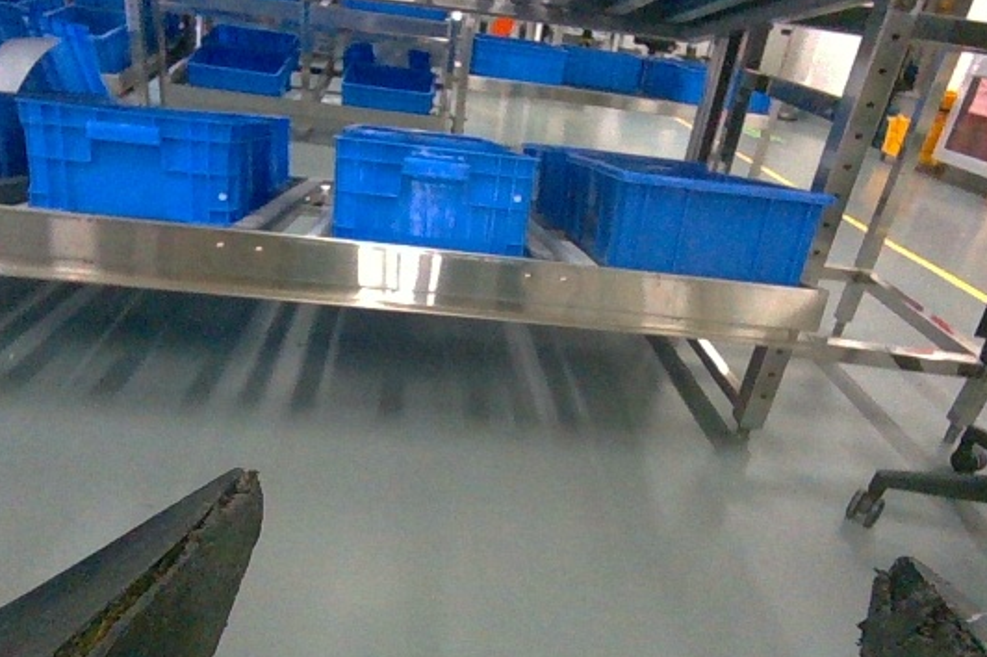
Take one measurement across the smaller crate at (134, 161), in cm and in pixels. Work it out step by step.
Actual size ≈ 39.1 cm
Endpoints: (28, 152), (270, 173)
Apparent size = √((270 − 28)² + (173 − 152)²) = 243 px
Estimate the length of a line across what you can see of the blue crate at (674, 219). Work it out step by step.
Actual size ≈ 38.5 cm
Endpoints: (585, 209), (813, 235)
Apparent size = √((813 − 585)² + (235 − 209)²) = 229 px
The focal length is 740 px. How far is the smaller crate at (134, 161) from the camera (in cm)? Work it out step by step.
Distance from the camera = focal length × actual size / apparent size = 740 × 39.1 / 243 = 119.1 cm
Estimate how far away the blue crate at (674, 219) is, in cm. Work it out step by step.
Distance from the camera = focal length × actual size / apparent size = 740 × 38.5 / 229 = 124.4 cm
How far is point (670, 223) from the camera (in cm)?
121.1
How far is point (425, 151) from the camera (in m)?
1.131
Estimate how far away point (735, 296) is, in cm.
120.1
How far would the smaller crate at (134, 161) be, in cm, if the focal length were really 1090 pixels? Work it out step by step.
Distance from the camera = focal length × actual size / apparent size = 1090 × 39.1 / 243 = 175.4 cm
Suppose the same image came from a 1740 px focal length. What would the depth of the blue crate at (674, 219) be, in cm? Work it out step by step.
Distance from the camera = focal length × actual size / apparent size = 1740 × 38.5 / 229 = 292.5 cm
